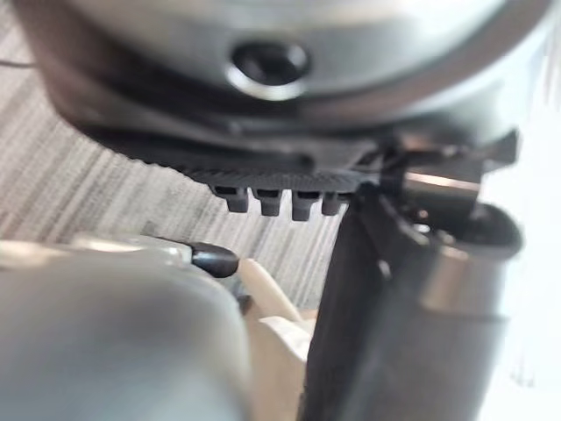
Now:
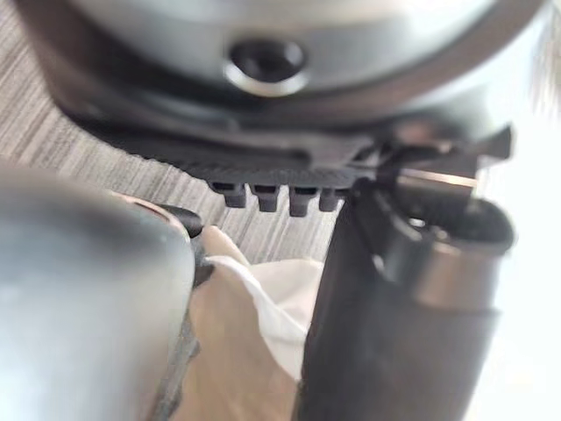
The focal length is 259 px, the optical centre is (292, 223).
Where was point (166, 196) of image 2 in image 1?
[201, 231]
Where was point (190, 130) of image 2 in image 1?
on the gripper
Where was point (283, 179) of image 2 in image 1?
on the gripper
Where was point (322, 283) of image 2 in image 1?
on the gripper
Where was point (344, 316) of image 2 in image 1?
on the gripper
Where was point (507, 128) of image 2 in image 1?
on the gripper
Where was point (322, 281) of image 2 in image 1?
on the gripper
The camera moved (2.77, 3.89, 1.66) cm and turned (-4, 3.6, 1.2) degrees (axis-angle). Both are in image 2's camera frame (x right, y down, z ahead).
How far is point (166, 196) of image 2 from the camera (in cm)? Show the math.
Same point in image 1: (201, 231)
Lens distortion: small
Without the rotation = (201, 231) rotated by (4, -3.6, -1.2) degrees = (182, 215)
Shift in y = 215 - 196 = 19 px
Pixels from centre = 215 - 223 = -8 px
Depth = (focal length · move down - pixels from centre · move ahead) / shift = (259 · 3.89 - (-8) · 1.66) / 19 = (1007.51 - (-13.28)) / 19 = 1020.79 / 19 = 53.7 cm
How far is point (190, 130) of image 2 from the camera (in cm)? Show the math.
Same point in image 1: it moves with the camera, so can't triangulate
Depth by eye ≈ 5.3 cm
